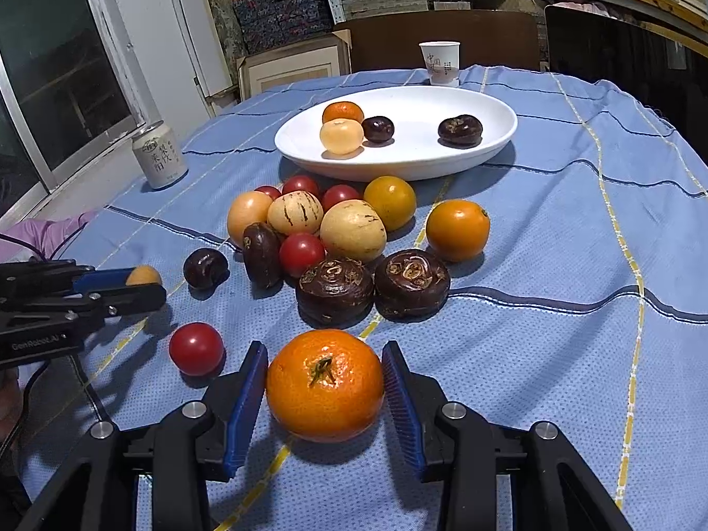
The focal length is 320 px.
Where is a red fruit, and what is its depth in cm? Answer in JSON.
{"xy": [302, 250], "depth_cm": 19.5}
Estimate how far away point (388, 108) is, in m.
0.387
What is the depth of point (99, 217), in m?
0.410
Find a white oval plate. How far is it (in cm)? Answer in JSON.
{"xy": [415, 134], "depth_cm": 31.9}
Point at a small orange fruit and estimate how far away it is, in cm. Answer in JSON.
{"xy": [325, 389], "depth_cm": 10.4}
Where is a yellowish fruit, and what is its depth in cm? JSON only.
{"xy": [391, 196], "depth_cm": 20.5}
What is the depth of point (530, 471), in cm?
5.6
